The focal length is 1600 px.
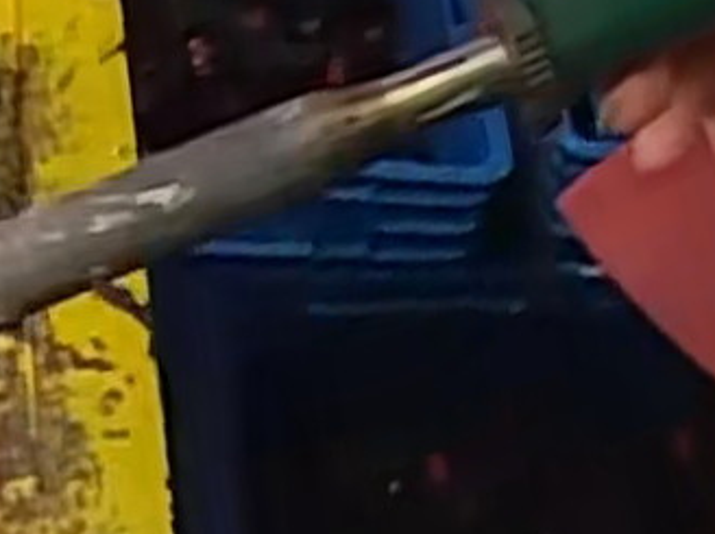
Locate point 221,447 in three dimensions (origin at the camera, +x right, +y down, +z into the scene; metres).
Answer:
(-0.084, 0.111, 0.993)

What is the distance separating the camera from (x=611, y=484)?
1.15 m

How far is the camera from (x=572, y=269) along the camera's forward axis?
107.0 cm

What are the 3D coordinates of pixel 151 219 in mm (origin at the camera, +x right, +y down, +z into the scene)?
(-41, -9, 314)

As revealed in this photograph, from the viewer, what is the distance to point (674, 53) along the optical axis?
33.2cm

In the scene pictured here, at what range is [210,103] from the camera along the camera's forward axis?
1170mm

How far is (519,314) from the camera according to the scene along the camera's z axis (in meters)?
1.07

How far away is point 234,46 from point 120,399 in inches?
31.34

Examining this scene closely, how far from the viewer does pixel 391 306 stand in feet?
3.34

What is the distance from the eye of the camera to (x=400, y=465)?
109.3 centimetres

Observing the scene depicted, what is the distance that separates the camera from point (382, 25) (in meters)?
1.31

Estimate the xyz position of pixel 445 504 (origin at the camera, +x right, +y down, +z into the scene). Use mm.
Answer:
(60, 161, 1103)

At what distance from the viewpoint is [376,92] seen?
1.064ft
